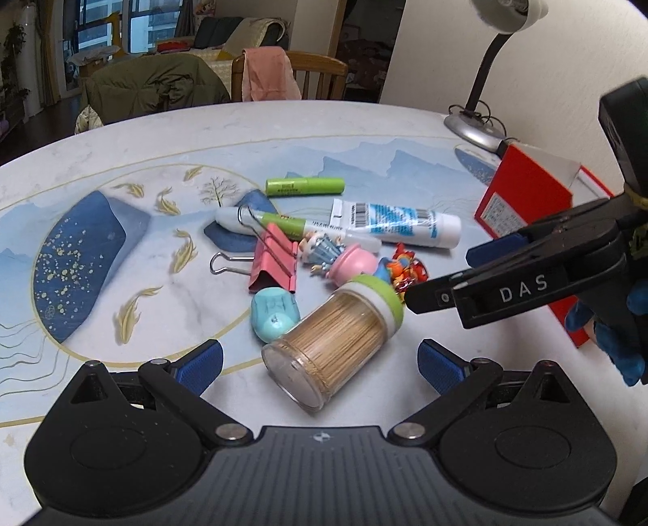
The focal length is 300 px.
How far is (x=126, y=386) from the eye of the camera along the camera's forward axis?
0.074m

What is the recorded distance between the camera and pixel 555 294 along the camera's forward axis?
9.6cm

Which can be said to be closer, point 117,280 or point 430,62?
point 117,280

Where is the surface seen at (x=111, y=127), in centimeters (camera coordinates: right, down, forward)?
(-35.6, -24.2, 38.4)

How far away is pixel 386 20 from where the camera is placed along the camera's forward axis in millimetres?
3331

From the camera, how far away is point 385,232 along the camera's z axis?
10.48 inches

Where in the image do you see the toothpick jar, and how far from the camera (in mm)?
(332, 344), 152 mm

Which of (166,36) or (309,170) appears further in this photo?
(166,36)

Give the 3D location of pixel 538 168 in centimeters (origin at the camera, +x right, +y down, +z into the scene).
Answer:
(22.4, -10.5, 24.1)

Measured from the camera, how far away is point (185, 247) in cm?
23.5

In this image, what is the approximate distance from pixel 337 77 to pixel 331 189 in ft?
3.196

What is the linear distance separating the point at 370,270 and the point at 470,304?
90 mm

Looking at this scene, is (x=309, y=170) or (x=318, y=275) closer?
(x=318, y=275)

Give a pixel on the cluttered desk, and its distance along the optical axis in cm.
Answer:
[122,134], 36.7 cm

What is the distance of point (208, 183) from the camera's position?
30.0 cm

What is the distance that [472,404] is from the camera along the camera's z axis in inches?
2.54

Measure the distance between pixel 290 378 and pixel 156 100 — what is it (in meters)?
1.162

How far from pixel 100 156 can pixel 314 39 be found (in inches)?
77.99

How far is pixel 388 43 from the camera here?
11.378 ft
